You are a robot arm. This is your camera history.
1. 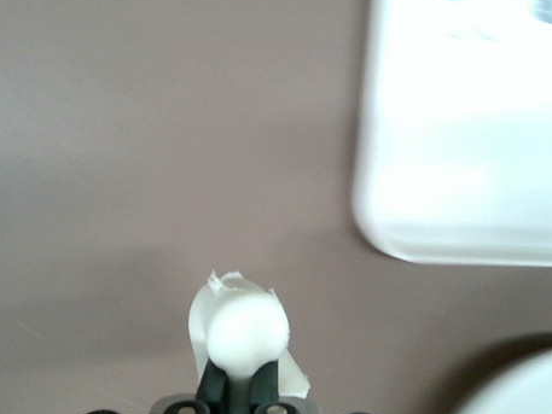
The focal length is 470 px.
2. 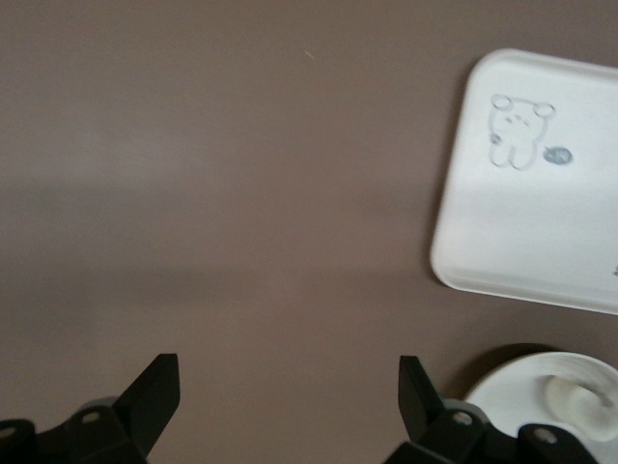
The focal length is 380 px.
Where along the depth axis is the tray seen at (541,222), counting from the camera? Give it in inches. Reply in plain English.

Close to 14.1 inches.

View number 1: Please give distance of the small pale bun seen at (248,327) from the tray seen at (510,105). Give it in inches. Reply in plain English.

Close to 8.0 inches.

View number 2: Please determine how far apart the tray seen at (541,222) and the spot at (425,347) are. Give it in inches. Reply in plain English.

approx 6.5 inches

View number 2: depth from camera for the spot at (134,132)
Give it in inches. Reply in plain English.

Looks like 13.3 inches.

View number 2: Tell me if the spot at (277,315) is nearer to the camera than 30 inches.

yes

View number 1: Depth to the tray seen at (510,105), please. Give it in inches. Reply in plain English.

The depth is 10.2 inches.

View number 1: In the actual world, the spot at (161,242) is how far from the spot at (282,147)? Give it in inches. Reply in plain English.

I get 3.3 inches.

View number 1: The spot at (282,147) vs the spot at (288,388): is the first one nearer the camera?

no

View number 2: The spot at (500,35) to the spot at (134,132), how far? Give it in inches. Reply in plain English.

Around 13.5 inches, point to point.

